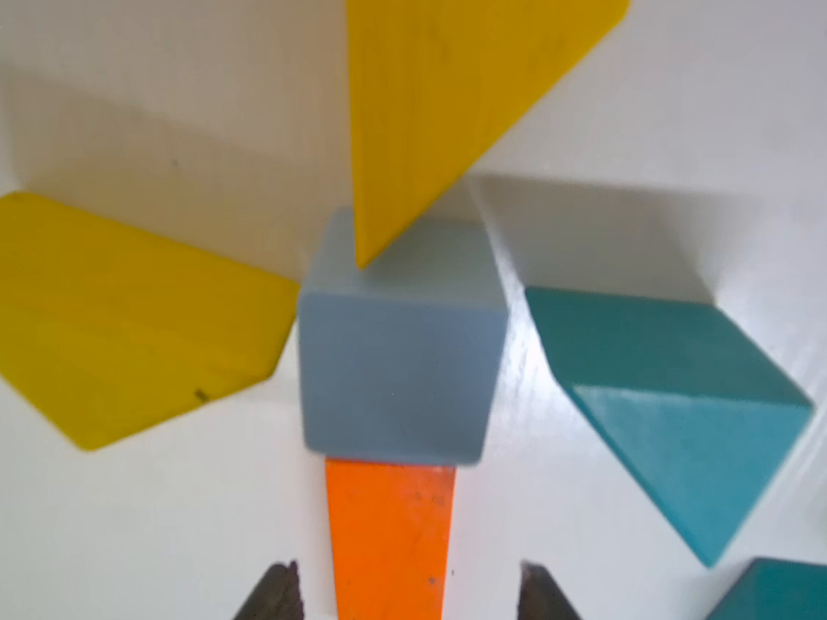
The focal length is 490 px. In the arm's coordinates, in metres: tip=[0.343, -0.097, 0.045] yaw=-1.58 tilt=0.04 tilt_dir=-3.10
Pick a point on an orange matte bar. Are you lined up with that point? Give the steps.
Orange matte bar: at (390, 561)
Spot straight below the gripper: (408, 506)
Gap right in the image ~ -0.005 m
Gap up in the image ~ -0.019 m
Image right, in the arm's axes = (cos(yaw), sin(yaw)) = (cos(-1.58), sin(-1.58)) = (-0.009, -1.000)
Image up, in the arm's axes = (-sin(yaw), cos(yaw)) = (1.000, -0.009)
Move = gap right * image right + gap up * image up = -0.005 * (-0.009, -1.000) + (-0.019) * (1.000, -0.009) = (-0.019, 0.005) m
New position = tip + move = (0.343, -0.097) + (-0.019, 0.005) = (0.324, -0.092) m
Length of the move = sqrt((-0.019)**2 + 0.005**2) = 0.01965 m
Lined up (within 0.02 m)? 0.01965 < 0.02, so yes
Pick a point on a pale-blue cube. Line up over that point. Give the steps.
Pale-blue cube: at (397, 364)
Spot straight below the gripper: (408, 506)
Gap right in the image ~ -0.001 m
Gap up in the image ~ 0.050 m
Image right, in the arm's axes = (cos(yaw), sin(yaw)) = (cos(-1.58), sin(-1.58)) = (-0.009, -1.000)
Image up, in the arm's axes = (-sin(yaw), cos(yaw)) = (1.000, -0.009)
Move = gap right * image right + gap up * image up = -0.001 * (-0.009, -1.000) + 0.050 * (1.000, -0.009) = (0.050, 0.001) m
New position = tip + move = (0.343, -0.097) + (0.050, 0.001) = (0.393, -0.096) m
Length of the move = sqrt(0.050**2 + 0.001**2) = 0.050 m
Lined up before moving (within 0.02 m)? 0.050 >= 0.02, so no
